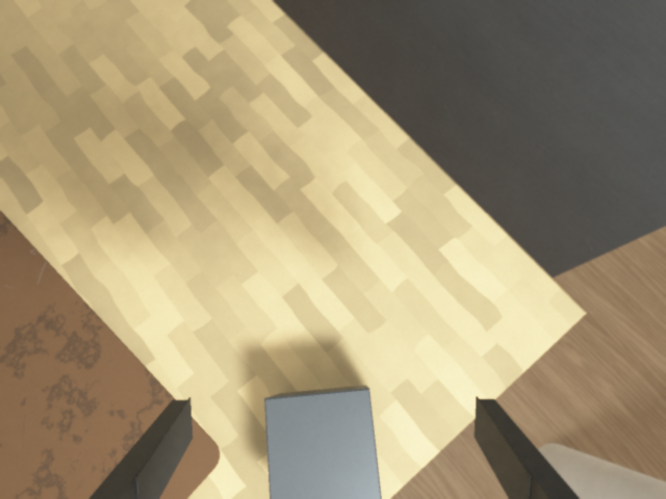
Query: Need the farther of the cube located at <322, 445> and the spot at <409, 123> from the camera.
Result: spot at <409, 123>
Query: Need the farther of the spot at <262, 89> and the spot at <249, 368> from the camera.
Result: spot at <262, 89>
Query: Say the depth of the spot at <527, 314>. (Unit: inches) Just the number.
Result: 11.7
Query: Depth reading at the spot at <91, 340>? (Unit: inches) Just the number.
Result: 11.9
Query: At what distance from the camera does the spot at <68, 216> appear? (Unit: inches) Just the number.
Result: 12.9
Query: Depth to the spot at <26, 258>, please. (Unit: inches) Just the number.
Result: 12.6
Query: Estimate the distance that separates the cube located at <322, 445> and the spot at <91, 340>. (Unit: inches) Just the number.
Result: 6.9
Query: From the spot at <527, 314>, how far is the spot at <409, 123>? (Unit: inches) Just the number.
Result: 15.9
